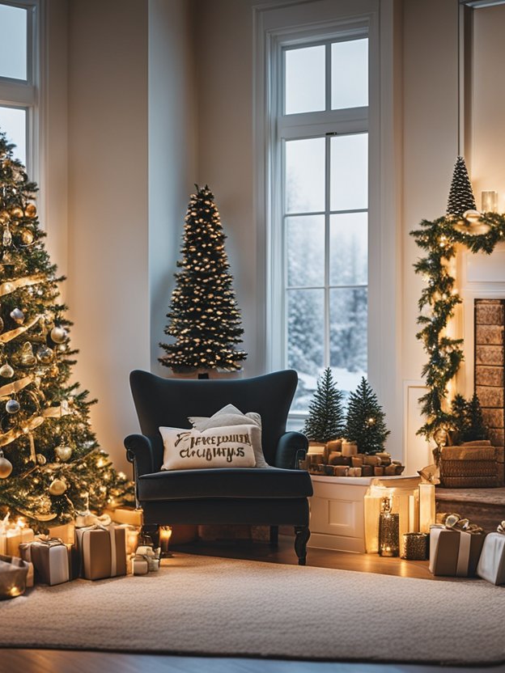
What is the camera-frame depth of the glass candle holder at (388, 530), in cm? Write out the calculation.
Edges: (388, 497), (388, 557)
Actual size across the line of sight ~ 32.6 cm
Size in the image = 557 - 497 = 60 px
Focal length ~ 960 px
Depth = focal length * actual size / size in the image = 960 * 32.6 / 60 = 521.6 cm
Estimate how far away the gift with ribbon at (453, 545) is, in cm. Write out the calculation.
Edges: (455, 513), (455, 577)
Actual size across the line of sight ~ 30.8 cm
Size in the image = 577 - 513 = 64 px
Depth = focal length * actual size / size in the image = 960 * 30.8 / 64 = 462.0 cm
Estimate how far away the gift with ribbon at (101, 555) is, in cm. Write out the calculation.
Edges: (101, 526), (101, 579)
Actual size across the line of sight ~ 25.6 cm
Size in the image = 579 - 526 = 53 px
Depth = focal length * actual size / size in the image = 960 * 25.6 / 53 = 463.7 cm
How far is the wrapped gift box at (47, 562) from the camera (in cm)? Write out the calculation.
Edges: (20, 557), (76, 557)
Actual size across the line of sight ~ 26.2 cm
Size in the image = 76 - 20 = 56 px
Depth = focal length * actual size / size in the image = 960 * 26.2 / 56 = 449.1 cm
